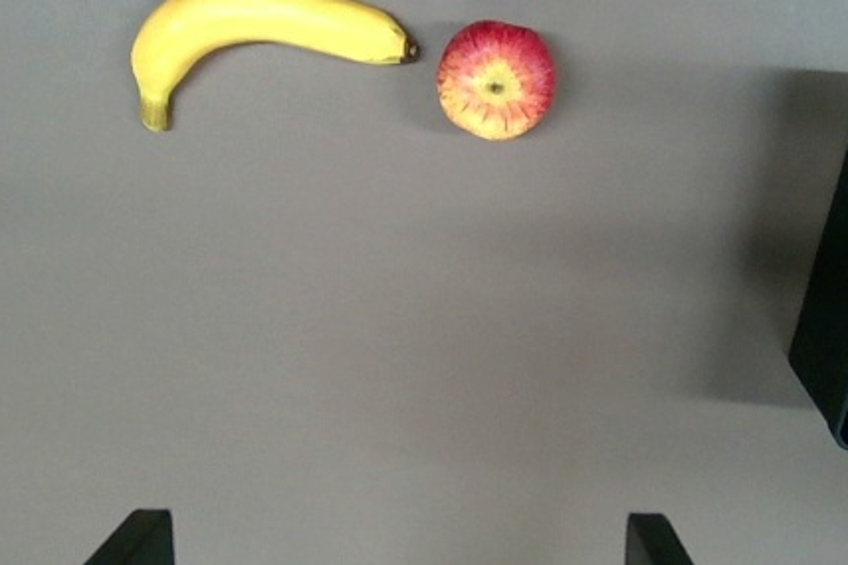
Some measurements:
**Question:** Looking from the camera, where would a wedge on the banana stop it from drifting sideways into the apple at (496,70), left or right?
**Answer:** Right

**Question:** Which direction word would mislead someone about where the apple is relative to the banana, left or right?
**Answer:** Left

